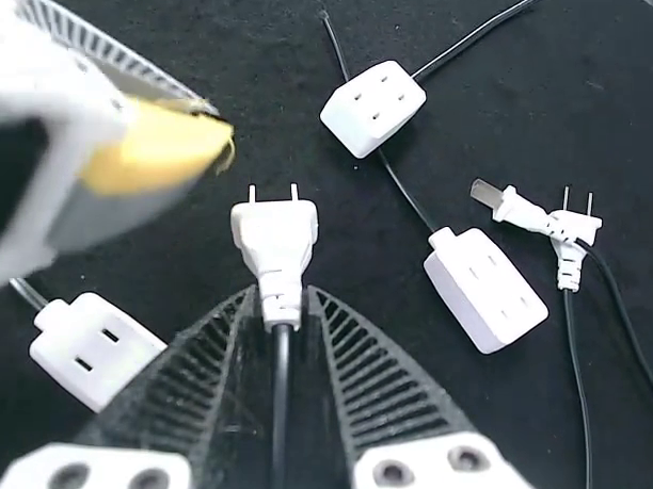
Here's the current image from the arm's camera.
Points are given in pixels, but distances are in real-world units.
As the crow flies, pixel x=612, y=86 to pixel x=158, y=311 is 29.8 cm.
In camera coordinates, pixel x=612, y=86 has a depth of 30.5 cm.
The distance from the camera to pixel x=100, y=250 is 19.5 cm.
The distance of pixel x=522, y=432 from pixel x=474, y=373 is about 3.0 cm.
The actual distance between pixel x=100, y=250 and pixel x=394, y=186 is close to 13.6 cm.
